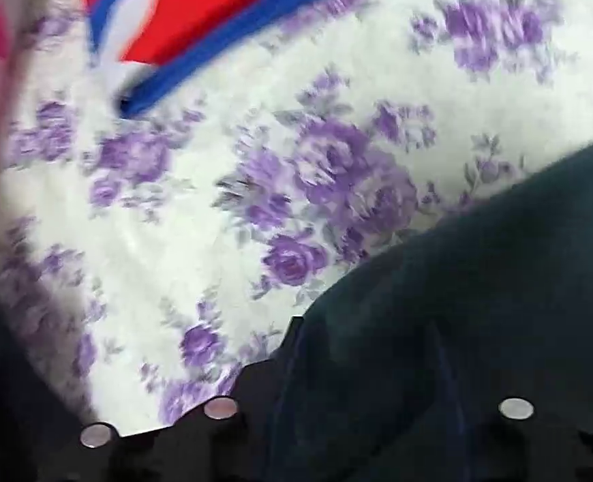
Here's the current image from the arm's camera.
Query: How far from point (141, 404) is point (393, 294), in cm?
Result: 10.8cm
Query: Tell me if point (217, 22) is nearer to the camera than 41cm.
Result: yes
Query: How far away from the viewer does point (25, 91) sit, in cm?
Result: 20.9cm
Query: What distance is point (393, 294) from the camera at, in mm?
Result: 120mm
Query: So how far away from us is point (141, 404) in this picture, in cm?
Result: 15.1cm
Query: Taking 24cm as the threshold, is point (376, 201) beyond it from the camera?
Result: no
